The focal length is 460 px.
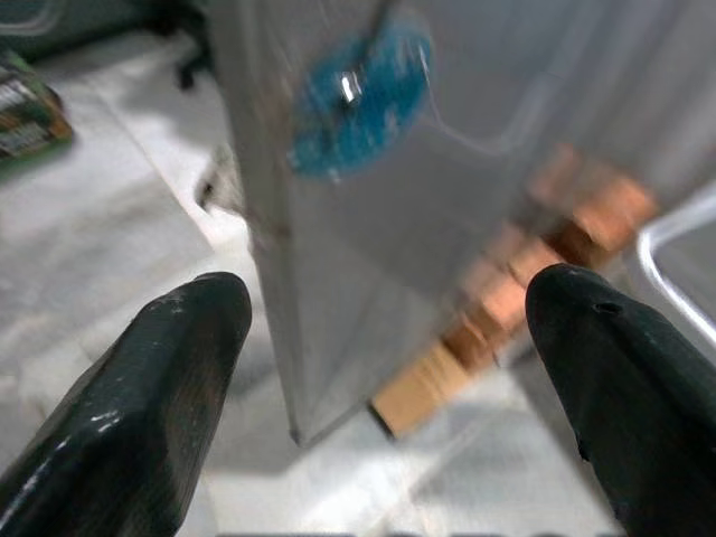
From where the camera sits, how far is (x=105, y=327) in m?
0.90

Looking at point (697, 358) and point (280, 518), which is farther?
point (280, 518)

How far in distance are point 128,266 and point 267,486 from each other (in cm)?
55.5

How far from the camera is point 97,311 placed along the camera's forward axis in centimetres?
92.3

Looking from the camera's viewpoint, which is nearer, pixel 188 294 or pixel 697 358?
pixel 697 358

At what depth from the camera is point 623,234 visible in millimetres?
868

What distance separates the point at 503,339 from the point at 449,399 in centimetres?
15.4

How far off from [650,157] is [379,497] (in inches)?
32.32

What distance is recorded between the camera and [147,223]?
1056 millimetres

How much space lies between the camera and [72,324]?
0.90m

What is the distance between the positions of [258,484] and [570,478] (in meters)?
0.54

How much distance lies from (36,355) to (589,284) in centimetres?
103.5

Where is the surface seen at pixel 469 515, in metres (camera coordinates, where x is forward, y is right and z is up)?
(0.754, 0.181, -0.413)

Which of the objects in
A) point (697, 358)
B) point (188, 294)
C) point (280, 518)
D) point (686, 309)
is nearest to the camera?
point (697, 358)

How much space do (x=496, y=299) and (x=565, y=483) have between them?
0.35 metres

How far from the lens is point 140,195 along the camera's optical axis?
110.2 centimetres

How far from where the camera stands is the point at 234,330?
0.09 metres

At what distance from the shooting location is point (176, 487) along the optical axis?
6.6cm

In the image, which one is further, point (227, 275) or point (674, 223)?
point (674, 223)

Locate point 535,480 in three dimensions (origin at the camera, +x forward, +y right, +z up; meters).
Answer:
(0.792, 0.305, -0.373)

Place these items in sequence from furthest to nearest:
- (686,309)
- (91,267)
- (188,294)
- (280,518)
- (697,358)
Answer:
(91,267) → (280,518) → (686,309) → (188,294) → (697,358)

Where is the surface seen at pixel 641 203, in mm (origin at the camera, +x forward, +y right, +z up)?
(916, 567, 128)

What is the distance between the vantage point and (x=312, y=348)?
389mm
